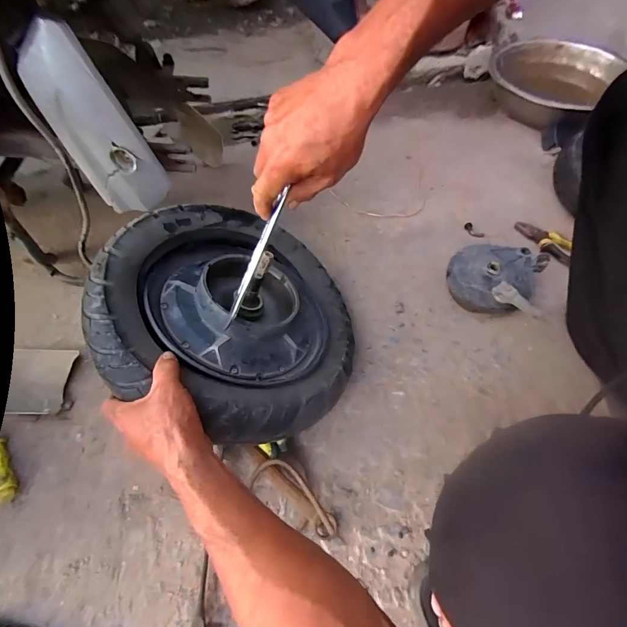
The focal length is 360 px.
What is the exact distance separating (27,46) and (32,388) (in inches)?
18.93

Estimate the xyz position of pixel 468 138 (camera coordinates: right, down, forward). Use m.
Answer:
(0.409, -0.460, 0.959)

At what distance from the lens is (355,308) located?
2.256ft

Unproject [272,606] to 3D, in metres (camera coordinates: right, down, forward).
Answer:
(-0.027, 0.198, 0.247)

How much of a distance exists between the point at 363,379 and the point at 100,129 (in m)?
0.523

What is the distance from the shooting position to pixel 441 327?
2.182 ft

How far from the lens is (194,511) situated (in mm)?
303

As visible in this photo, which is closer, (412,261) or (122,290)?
(122,290)

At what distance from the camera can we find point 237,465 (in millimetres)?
546

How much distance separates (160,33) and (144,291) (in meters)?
1.465

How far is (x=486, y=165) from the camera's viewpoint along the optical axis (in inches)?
36.13

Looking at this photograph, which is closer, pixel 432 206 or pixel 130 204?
pixel 130 204

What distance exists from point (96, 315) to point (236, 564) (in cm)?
29.7

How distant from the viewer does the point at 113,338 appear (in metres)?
0.404

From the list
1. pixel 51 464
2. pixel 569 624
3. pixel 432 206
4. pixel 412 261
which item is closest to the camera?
pixel 569 624

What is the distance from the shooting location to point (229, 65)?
4.191 ft

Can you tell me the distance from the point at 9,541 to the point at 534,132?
1.379m

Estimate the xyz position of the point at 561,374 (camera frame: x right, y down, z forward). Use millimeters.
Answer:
(402, 99, 592)

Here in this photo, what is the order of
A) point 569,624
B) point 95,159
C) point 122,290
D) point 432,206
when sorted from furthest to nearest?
point 432,206 > point 95,159 > point 122,290 > point 569,624

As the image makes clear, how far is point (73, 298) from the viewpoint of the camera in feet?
2.407

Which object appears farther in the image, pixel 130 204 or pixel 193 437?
pixel 130 204

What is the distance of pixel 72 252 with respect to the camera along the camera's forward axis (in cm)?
79.0

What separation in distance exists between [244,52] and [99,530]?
4.874 feet
